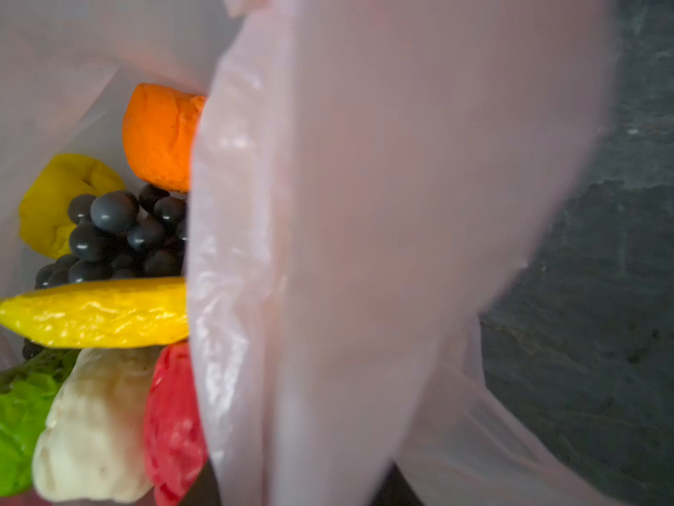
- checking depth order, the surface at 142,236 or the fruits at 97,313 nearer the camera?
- the fruits at 97,313
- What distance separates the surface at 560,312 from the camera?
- 0.127 m
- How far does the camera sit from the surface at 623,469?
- 0.114 m
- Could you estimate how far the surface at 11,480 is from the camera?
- 0.123 m
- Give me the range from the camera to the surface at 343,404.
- 0.118 m
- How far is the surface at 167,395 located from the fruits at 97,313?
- 0.045 m
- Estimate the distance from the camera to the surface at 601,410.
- 0.118 m
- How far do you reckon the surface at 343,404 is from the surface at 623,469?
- 0.098 m
